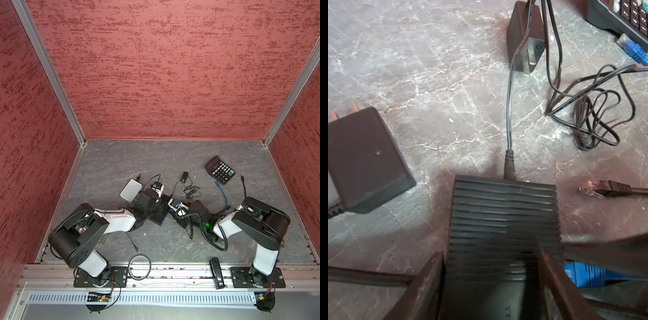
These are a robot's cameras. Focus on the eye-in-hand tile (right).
Operator: Lining up with the switch at (503, 216) — what's the left/right and up/down move for the gripper (inches)?
Robot: 0.3 inches right, 0.6 inches up.
Operator: In the direction the gripper is pointing, how far off is the switch at (503, 216) (inches)?
Robot: 0.6 inches.
Operator: To center the thin power lead at (510, 166) on the gripper's axis, what sideways and vertical motion is required (inches)?
Robot: 0.6 inches right, 0.9 inches up.
Operator: State whether the loose black network plug at (606, 188) appears left or right of the gripper.
Robot: Right.
